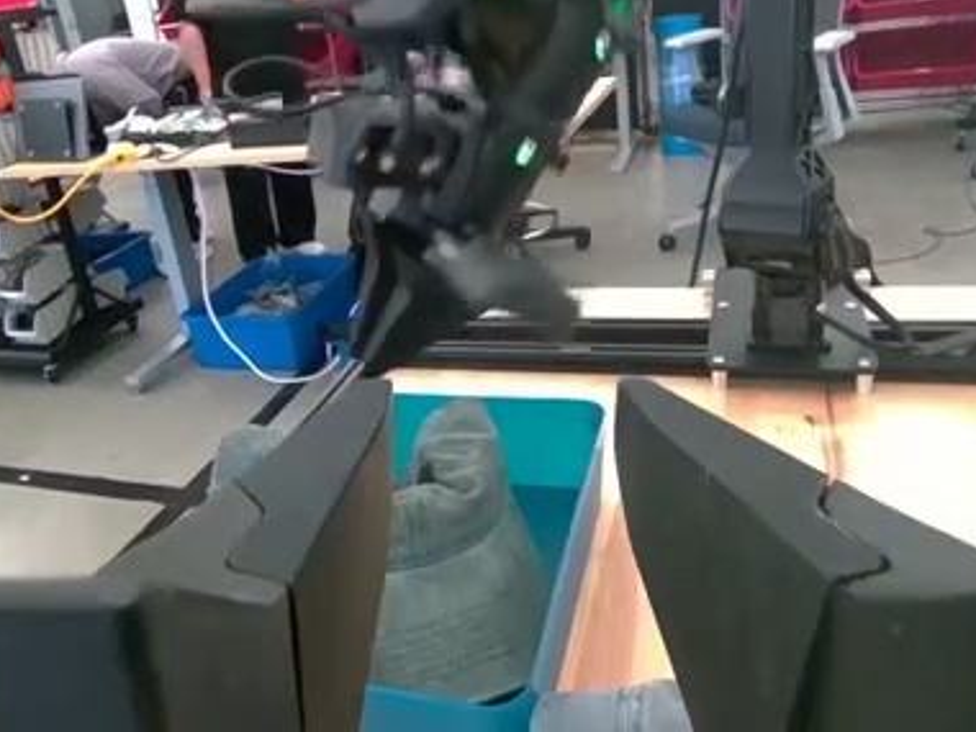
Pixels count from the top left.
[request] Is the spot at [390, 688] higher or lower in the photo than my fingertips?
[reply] lower
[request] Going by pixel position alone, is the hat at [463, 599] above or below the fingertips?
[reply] below
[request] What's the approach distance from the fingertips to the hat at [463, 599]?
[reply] around 24.2 cm
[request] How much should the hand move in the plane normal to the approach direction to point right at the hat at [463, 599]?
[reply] right 0.4 cm; down 24.0 cm
